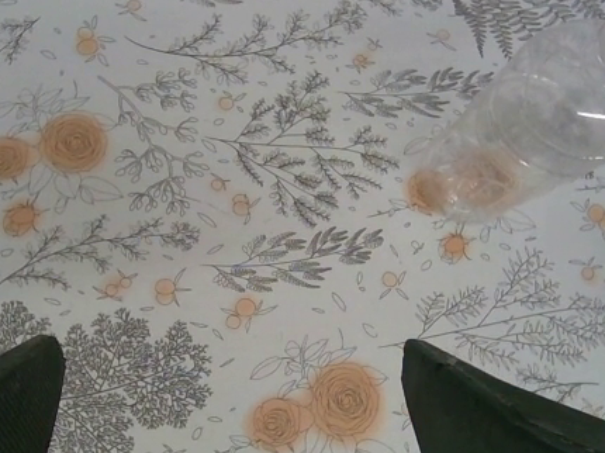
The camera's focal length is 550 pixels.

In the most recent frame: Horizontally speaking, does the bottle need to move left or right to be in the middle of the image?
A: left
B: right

A: left

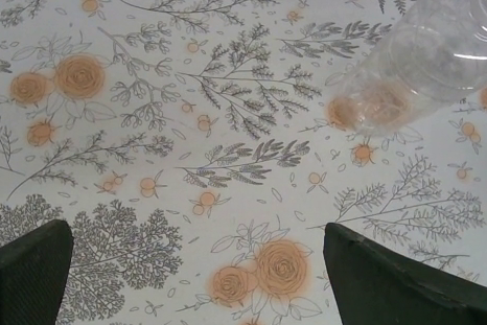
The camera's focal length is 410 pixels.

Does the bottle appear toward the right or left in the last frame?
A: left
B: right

B: right

